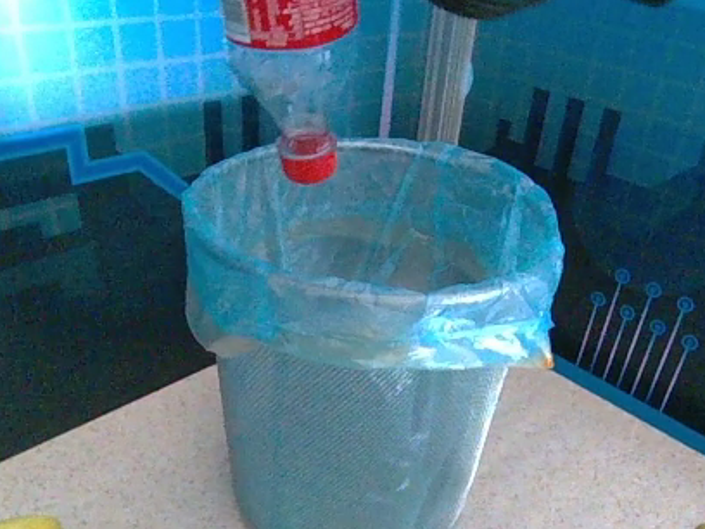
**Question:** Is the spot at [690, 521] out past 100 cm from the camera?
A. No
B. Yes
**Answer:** A

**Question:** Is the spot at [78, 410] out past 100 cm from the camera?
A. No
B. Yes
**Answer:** A

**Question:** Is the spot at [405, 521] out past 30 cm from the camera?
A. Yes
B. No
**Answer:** A

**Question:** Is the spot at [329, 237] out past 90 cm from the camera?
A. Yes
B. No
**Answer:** B

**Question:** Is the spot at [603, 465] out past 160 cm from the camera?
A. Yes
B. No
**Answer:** B

